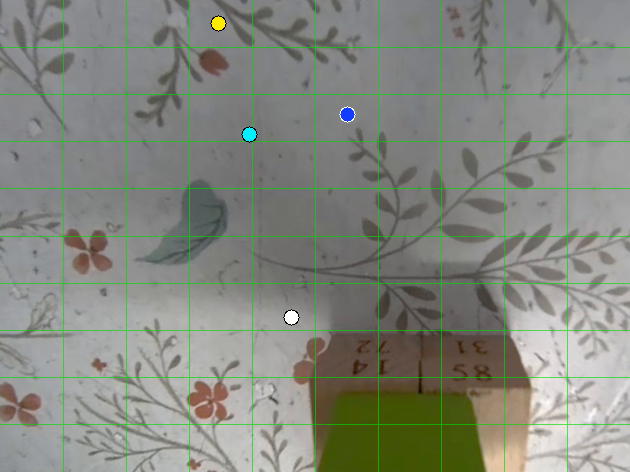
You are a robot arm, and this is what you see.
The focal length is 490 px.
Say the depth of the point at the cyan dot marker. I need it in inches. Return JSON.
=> {"answer_in": 5.1}
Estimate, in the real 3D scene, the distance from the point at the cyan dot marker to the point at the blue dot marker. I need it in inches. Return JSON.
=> {"answer_in": 1.0}
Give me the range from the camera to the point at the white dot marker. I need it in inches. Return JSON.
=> {"answer_in": 5.4}
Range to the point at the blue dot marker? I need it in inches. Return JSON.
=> {"answer_in": 4.8}
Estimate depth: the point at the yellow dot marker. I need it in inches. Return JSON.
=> {"answer_in": 4.9}
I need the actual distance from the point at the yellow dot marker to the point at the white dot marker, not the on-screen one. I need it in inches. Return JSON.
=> {"answer_in": 2.7}
